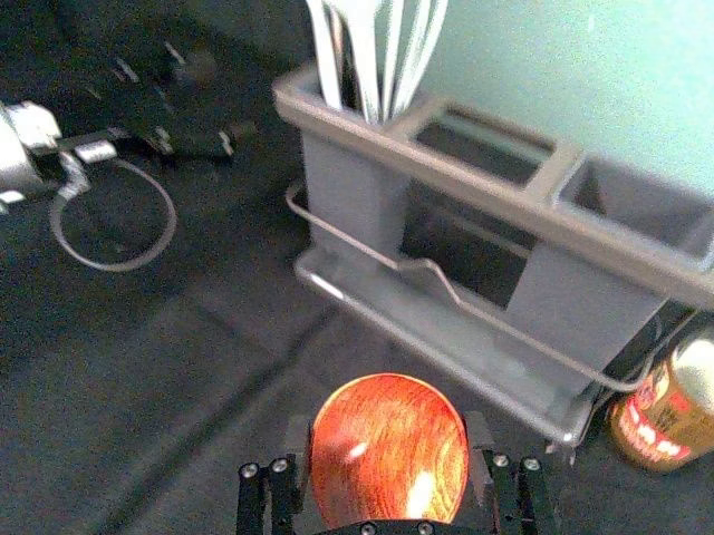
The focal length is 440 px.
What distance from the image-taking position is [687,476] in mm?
271

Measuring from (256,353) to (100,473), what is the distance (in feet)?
0.39

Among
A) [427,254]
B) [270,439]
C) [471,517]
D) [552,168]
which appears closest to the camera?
[552,168]

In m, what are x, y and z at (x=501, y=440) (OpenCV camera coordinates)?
(0.095, 0.113, 0.285)

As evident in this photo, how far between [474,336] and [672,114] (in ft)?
1.79

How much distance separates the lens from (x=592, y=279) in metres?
0.20

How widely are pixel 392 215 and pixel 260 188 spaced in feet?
0.62

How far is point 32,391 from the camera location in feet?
0.99

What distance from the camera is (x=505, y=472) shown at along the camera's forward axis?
0.14 m

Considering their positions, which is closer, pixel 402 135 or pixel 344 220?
pixel 402 135

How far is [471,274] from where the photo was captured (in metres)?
0.37

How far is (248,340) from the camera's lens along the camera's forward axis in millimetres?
329

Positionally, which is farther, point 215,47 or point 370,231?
point 215,47

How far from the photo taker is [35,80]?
0.55m

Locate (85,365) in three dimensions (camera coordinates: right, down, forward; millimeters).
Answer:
(-196, 70, 315)

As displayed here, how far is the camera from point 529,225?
0.19 metres

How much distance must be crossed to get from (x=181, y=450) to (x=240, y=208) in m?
0.22

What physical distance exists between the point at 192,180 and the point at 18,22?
387mm

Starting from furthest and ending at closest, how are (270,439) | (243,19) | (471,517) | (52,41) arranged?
(243,19) > (52,41) > (270,439) > (471,517)

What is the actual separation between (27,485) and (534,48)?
0.80m

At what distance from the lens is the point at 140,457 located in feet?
0.91

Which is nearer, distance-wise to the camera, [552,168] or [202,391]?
[552,168]

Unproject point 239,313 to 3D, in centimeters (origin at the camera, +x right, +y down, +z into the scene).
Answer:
(-9.1, 3.5, 34.2)
